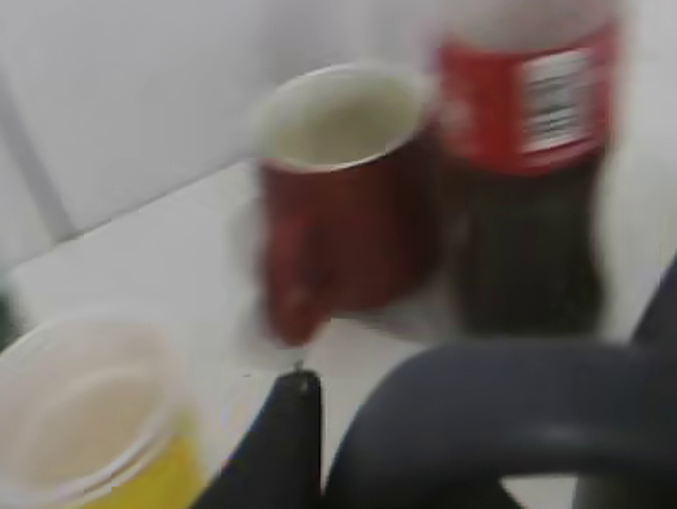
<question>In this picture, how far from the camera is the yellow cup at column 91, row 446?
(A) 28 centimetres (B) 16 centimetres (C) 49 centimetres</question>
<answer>A</answer>
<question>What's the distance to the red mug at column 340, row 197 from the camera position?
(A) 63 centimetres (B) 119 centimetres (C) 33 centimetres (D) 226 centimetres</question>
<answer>C</answer>
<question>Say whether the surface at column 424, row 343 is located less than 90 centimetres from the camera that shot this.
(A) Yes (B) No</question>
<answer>A</answer>
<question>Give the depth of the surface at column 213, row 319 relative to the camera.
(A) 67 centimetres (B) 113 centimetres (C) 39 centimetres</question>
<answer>C</answer>
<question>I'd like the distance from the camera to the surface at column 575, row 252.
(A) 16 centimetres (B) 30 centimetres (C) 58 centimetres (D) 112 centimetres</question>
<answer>B</answer>
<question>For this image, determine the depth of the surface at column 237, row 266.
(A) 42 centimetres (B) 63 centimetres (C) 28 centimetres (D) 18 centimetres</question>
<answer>A</answer>
